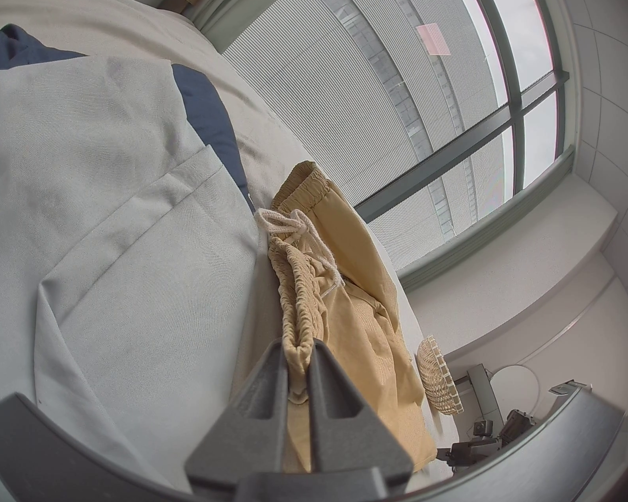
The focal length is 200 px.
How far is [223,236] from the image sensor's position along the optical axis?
0.15 m

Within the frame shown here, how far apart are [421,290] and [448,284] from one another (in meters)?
0.29

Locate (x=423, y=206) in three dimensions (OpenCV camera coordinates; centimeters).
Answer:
(87.7, -33.7, 151.1)

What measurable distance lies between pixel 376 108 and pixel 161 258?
1338 mm

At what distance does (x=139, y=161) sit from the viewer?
89mm

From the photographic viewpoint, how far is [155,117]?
0.318 feet

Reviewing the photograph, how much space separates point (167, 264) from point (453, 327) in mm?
2223

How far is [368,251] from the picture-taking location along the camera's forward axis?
0.25 meters

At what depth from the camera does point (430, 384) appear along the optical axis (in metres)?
0.47

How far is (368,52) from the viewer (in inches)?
31.01

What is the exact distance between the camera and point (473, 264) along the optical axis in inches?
70.87

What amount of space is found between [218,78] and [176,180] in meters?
0.47

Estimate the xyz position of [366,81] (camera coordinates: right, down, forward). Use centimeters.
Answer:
(31.3, -93.2, 90.3)

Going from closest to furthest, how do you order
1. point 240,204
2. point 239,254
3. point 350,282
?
point 239,254, point 240,204, point 350,282

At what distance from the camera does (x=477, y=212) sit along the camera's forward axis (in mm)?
1671

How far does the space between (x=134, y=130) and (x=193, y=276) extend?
0.10 meters

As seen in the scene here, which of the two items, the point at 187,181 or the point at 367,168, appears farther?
the point at 367,168

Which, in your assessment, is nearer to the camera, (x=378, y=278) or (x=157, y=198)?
(x=157, y=198)

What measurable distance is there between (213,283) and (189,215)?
50 millimetres

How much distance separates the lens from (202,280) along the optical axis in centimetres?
11.8

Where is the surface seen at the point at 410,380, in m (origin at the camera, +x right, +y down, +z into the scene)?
(0.156, 0.208, 0.283)

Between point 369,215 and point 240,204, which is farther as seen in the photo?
point 369,215

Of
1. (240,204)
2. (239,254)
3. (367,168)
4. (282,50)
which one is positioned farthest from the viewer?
(367,168)
